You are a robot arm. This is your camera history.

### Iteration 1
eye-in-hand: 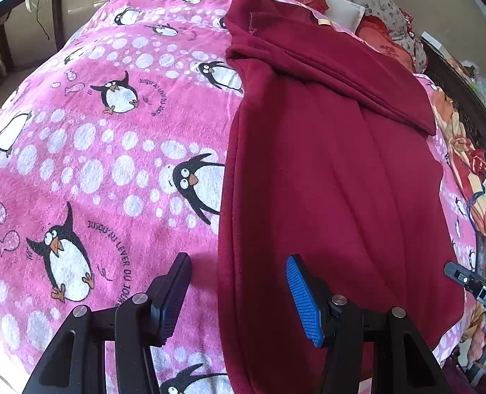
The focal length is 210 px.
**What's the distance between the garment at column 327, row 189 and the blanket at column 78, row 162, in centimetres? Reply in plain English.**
About 19.0cm.

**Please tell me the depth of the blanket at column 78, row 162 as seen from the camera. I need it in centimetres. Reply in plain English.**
Around 11.6cm.

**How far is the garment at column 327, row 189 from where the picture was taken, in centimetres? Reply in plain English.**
I'd say 16.2cm.


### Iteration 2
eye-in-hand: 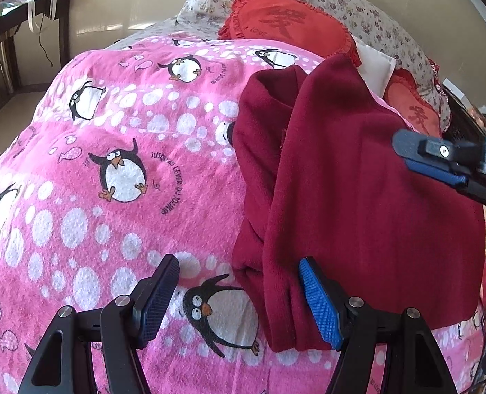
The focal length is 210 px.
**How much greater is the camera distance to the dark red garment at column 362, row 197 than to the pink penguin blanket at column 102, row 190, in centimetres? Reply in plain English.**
It's 2.8cm deeper.

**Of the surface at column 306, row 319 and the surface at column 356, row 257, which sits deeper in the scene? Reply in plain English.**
It would be the surface at column 356, row 257.

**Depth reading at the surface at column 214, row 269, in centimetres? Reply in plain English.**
Somewhere near 12.5cm.

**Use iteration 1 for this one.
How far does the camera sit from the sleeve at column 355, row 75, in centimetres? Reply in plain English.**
23.6cm.

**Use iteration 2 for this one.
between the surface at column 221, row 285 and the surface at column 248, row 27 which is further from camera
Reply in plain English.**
The surface at column 248, row 27, by depth.


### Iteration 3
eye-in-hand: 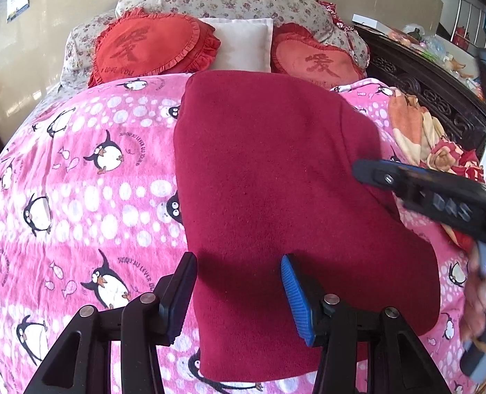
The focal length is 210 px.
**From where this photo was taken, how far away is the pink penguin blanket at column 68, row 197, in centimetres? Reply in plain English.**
Close to 16.6cm.

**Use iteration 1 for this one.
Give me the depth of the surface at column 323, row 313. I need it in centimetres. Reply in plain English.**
Depth: 6.9cm.

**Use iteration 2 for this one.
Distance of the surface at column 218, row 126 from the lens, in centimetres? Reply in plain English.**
It's 17.4cm away.

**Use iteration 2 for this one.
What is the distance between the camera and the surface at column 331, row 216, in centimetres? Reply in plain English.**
Its depth is about 12.9cm.

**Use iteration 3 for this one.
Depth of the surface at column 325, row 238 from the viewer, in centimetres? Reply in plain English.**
12.7cm or so.

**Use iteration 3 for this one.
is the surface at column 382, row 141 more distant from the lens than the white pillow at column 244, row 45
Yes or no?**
no

